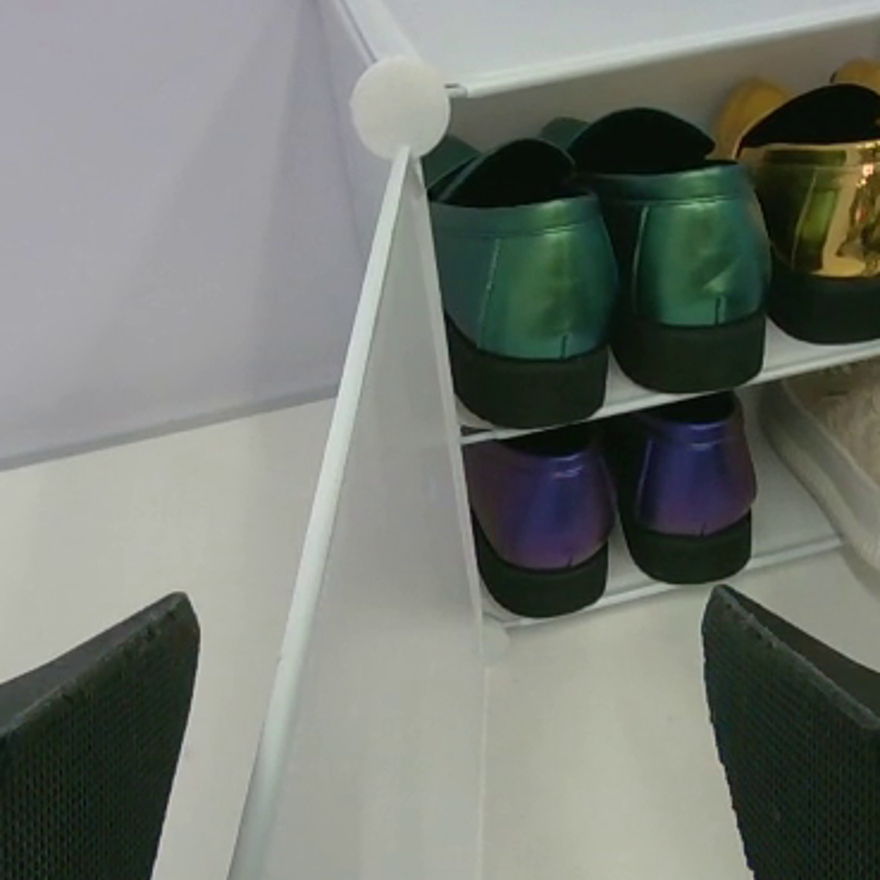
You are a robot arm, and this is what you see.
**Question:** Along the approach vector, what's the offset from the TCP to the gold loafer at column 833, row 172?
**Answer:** 32.6 centimetres

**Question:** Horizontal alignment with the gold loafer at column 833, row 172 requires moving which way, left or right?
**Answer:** Right

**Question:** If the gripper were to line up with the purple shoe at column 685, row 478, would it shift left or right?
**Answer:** Right

